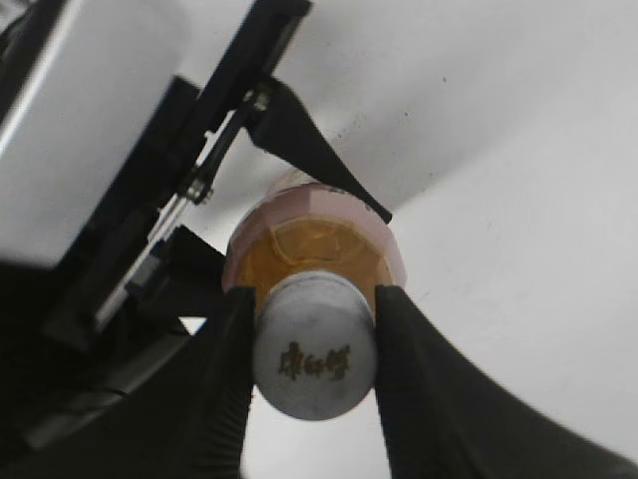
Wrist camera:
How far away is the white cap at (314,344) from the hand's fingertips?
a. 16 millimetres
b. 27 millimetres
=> a
